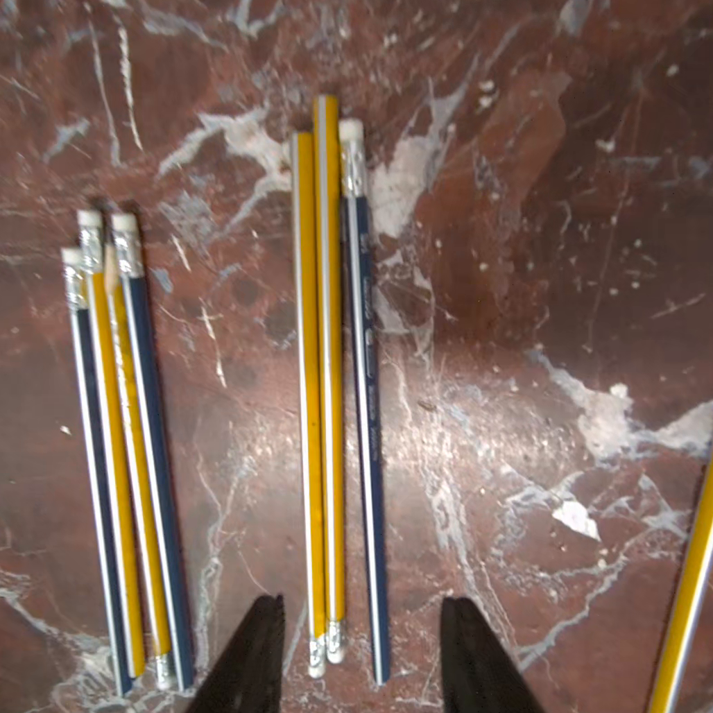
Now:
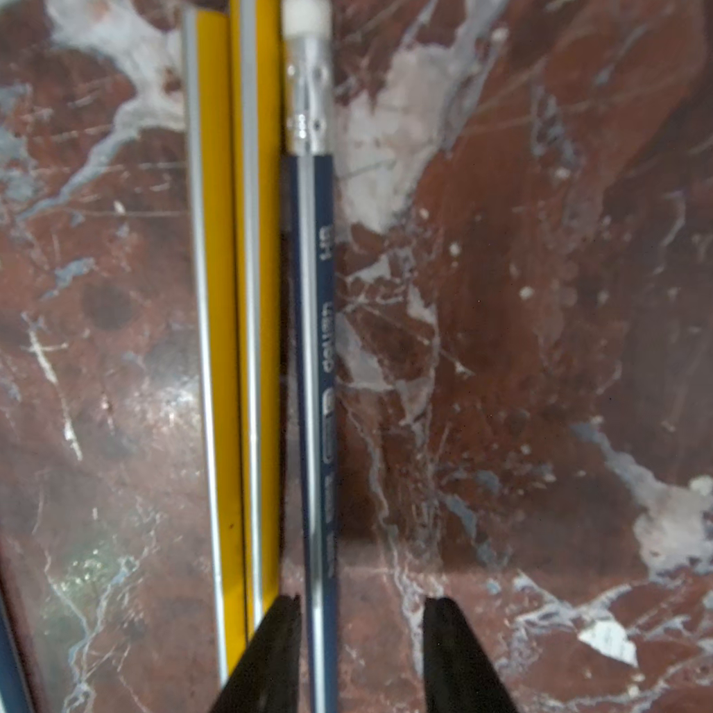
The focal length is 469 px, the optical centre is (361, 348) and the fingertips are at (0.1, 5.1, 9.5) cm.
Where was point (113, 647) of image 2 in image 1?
[236, 527]
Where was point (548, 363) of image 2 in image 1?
[502, 310]
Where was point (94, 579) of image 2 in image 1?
[227, 473]
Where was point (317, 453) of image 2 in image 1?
[364, 371]
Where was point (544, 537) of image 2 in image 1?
[517, 434]
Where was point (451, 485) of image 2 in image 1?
[450, 397]
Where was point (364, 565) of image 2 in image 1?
[399, 459]
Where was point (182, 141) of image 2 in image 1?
[288, 196]
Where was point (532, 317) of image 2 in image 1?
[488, 281]
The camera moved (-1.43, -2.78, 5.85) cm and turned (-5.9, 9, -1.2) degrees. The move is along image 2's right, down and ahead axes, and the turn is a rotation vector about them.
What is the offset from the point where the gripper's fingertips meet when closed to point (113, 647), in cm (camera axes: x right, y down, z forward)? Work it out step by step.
Same point in image 1: (236, 527)
Lens distortion: small
Without the rotation = (236, 527) rotated by (5.9, -9, 1.2) degrees = (155, 478)
Shift in y = 478 − 647 = -169 px
Pixels from centre = 478 − 348 = 130 px
Depth = (focal length × move down − pixels from centre × move ahead) ÷ shift = (469 × (-2.78) − 130 × 5.85) ÷ (-169) = (-1303.82 − 760.5) ÷ (-169) = -2064.32 ÷ (-169) = 12.2 cm
Right of the camera ≈ -6.5 cm
Down from the camera ≈ 7.3 cm
From the fingertips = (right, down, depth) − fingertips = (-6.5, 7.3, 12.2) − (0.1, 5.1, 9.5) = (-6.6, 2.2, 2.7) cm
Between the fingers? no
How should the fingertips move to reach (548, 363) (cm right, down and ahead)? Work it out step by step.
Same point in image 1: (502, 310)
Lens distortion: small
Without the rotation = (502, 310) rotated by (5.9, -9, 1.2) degrees = (427, 265)
Shift in x = 427 − 548 = -121 px
Pixels from centre = 427 − 361 = 66 px
Depth = (focal length × move right − pixels from centre × move ahead) ÷ shift = (469 × (-1.43) − 66 × 5.85) ÷ (-121) = (-670.67 − 386.1) ÷ (-121) = -1056.77 ÷ (-121) = 8.7 cm
Right of the camera = (x − centre x) × depth ÷ focal length = (548 − 361) × 8.7 ÷ 469 = 3.5 cm
Down from the camera = (y − centre y) × depth ÷ focal length = (363 − 348) × 8.7 ÷ 469 = 0.3 cm
From the fingertips = (right, down, depth) − fingertips = (3.5, 0.3, 8.7) − (0.1, 5.1, 9.5) = (3.4, -4.8, -0.8) cm
Between the fingers? no
